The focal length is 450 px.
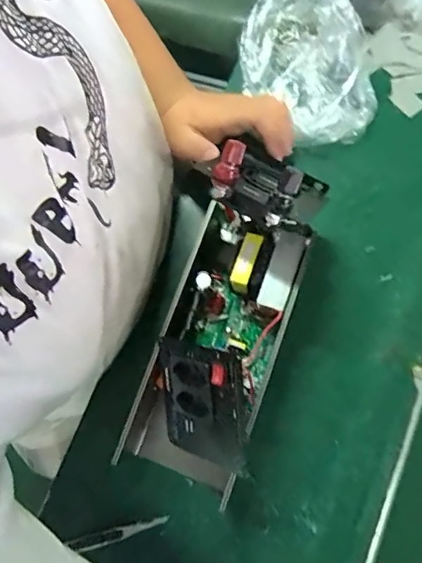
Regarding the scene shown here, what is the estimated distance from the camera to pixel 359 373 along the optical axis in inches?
16.39

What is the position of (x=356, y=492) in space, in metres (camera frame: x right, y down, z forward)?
(0.129, 0.188, 0.398)

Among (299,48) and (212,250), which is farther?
(299,48)

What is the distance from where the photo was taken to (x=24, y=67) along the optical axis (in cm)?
23.6

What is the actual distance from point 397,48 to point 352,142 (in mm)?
126

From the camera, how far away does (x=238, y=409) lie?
32.9 centimetres

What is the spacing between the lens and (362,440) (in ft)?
1.328

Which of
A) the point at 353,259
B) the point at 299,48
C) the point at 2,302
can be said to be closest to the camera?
the point at 2,302

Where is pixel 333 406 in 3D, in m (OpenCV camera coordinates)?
(0.114, 0.116, 0.415)

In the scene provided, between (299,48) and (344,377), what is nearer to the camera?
(344,377)

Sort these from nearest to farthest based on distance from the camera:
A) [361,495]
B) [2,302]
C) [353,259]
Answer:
[2,302] < [361,495] < [353,259]

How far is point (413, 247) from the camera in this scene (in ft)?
1.429

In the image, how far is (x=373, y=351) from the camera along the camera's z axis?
41.7cm

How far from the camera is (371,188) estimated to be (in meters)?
0.454

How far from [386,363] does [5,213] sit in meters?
0.344

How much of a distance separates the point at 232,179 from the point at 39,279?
0.166 meters

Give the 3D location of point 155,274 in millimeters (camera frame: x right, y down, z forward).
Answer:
(-57, -7, 456)

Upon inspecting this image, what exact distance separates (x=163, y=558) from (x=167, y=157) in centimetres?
36.6

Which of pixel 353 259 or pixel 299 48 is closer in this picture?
pixel 353 259

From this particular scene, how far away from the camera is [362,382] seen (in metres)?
0.414

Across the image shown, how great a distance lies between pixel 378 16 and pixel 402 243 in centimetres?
26.6

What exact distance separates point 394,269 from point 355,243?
0.146ft

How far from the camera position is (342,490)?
15.78 inches
